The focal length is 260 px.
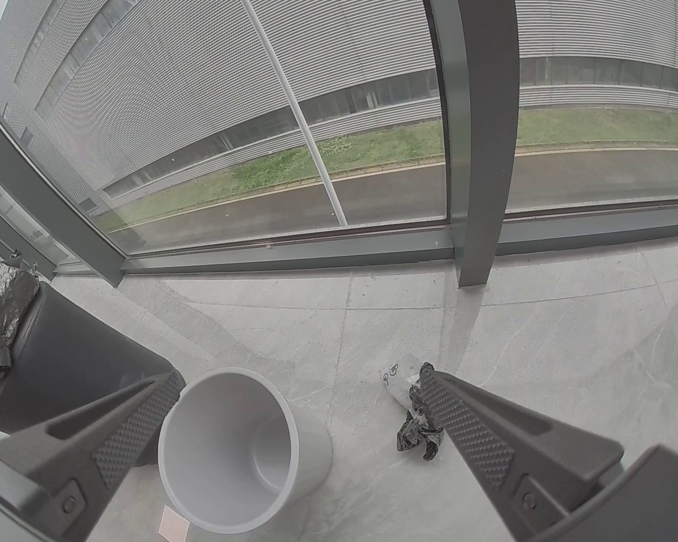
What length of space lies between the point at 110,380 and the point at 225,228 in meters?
0.555

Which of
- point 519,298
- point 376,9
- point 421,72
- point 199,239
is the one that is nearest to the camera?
point 376,9

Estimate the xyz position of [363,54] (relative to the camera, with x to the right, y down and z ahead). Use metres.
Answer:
(0.055, -0.358, 0.356)

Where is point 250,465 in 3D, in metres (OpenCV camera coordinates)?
(-0.165, 0.406, 0.450)

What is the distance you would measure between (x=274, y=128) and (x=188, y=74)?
0.216 meters

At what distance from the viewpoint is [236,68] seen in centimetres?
37.6

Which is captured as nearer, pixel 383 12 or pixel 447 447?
pixel 383 12

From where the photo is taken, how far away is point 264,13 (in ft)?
0.969

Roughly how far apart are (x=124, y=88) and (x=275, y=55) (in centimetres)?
38.9

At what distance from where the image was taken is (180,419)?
339 millimetres

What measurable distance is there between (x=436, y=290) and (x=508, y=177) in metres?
0.320

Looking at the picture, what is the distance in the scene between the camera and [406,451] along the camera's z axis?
434mm

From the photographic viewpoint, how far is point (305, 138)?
50.2 centimetres

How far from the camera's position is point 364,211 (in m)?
0.661

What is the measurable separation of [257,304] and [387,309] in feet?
1.198

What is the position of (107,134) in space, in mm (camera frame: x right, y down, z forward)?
(-638, -375, 486)

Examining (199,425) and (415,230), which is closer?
(199,425)

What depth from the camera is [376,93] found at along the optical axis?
1.352 ft

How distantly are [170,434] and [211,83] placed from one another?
641 millimetres

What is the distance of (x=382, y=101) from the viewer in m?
0.424

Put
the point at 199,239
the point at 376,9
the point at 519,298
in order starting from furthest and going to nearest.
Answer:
the point at 199,239 → the point at 519,298 → the point at 376,9

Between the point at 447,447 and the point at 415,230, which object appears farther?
the point at 415,230

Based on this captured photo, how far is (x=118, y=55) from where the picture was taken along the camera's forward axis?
31.7 cm
